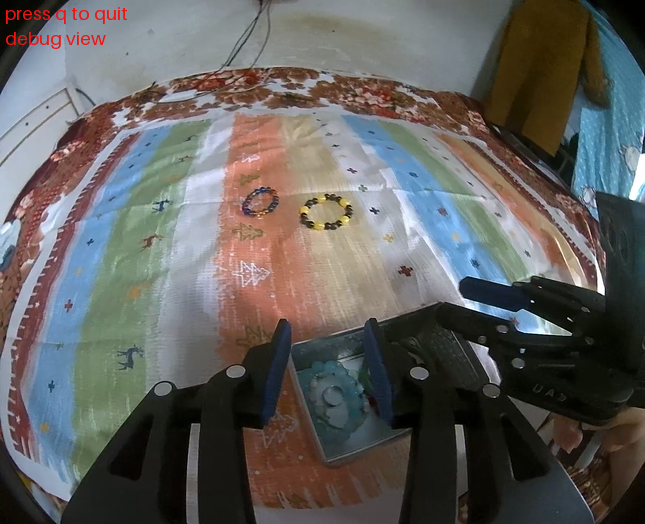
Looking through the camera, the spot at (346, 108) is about 0.700 m away.
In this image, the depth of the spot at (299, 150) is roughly 0.472 m.
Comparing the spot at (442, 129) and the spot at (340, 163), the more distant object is the spot at (442, 129).
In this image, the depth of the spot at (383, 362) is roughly 0.083 m.
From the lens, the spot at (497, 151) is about 0.783 m away.
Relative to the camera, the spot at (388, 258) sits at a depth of 0.322 m.
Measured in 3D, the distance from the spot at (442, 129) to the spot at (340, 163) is 0.642 m.
